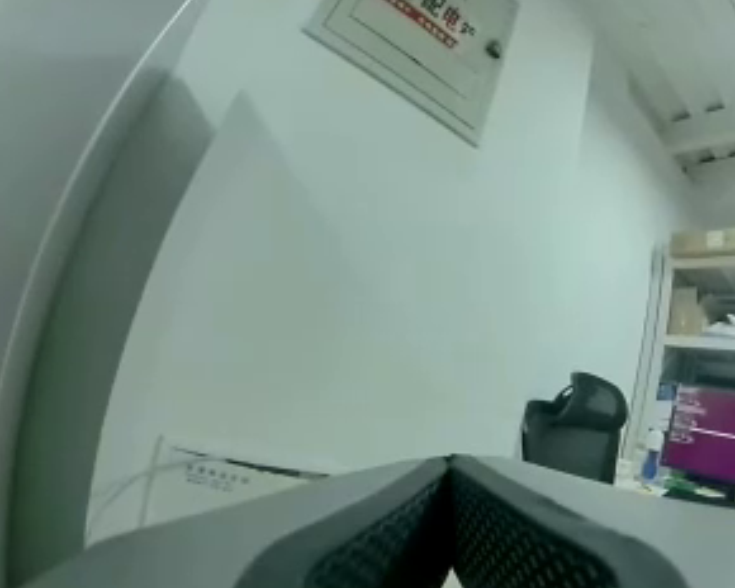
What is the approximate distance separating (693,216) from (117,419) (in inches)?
121.82

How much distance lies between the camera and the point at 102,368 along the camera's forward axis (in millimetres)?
736

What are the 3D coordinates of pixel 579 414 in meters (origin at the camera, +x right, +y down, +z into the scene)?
(0.618, 0.377, 1.013)

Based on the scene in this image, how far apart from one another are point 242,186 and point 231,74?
1.265 feet

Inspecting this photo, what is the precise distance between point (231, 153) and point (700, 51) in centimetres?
227.1

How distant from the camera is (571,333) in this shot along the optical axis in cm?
133.2

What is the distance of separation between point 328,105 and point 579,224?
44.78 inches

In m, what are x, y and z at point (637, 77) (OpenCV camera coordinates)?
(1.512, -1.265, 1.645)

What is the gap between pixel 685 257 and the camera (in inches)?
59.58

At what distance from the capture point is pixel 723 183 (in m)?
1.849

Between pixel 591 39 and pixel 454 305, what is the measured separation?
1.223 m

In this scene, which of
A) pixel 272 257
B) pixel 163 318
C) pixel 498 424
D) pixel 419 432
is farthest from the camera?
pixel 498 424

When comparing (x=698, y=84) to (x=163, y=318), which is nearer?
(x=163, y=318)

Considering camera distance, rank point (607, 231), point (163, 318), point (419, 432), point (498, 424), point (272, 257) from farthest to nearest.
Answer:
point (607, 231), point (498, 424), point (419, 432), point (272, 257), point (163, 318)

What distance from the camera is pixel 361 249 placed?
0.743 m

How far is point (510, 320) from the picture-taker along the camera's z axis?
92.0 centimetres

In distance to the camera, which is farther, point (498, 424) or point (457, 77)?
point (498, 424)

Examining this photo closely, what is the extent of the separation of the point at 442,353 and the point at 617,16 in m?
1.909

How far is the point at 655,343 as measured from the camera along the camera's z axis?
158.8cm

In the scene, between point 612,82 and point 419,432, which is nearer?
point 419,432

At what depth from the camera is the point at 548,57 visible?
98.6 cm

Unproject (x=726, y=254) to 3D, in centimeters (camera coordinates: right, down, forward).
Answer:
(169.1, -16.3, 132.2)

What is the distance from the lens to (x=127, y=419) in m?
0.576
